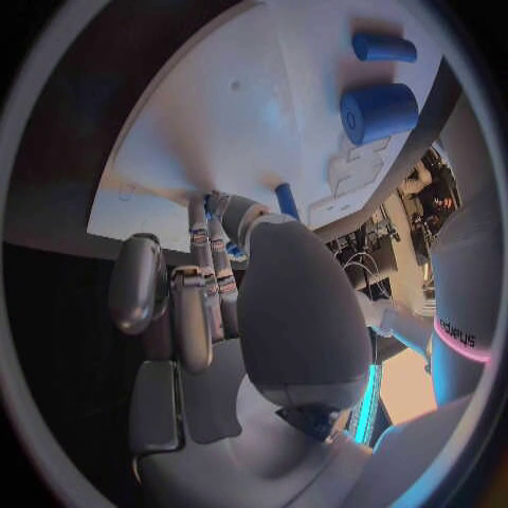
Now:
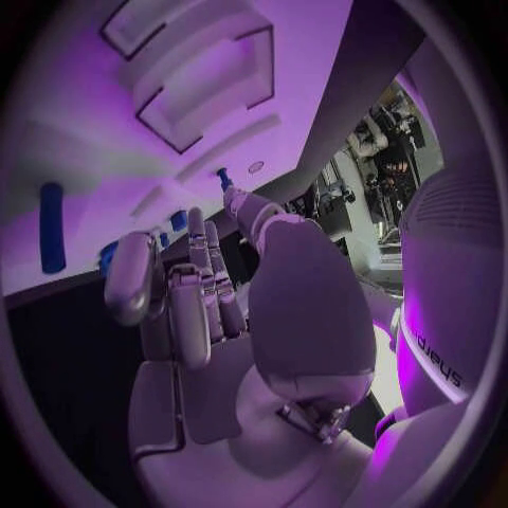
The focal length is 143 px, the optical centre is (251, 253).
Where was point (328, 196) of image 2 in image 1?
[375, 234]
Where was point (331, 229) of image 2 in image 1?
[378, 267]
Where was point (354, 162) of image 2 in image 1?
[400, 200]
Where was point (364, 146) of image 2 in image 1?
[409, 183]
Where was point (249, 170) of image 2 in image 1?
[339, 209]
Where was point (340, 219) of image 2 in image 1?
[386, 258]
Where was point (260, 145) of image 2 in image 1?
[352, 195]
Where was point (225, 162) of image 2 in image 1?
[334, 202]
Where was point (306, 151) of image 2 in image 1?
[370, 198]
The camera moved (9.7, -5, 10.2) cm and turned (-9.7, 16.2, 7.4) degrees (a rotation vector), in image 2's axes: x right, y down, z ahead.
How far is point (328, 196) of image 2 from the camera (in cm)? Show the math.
Same point in image 1: (375, 234)
Lens distortion: too large to triangulate
Depth: about 143.0 cm
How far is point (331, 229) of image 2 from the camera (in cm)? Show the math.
Same point in image 1: (378, 267)
Lens distortion: too large to triangulate
Depth: about 142.8 cm
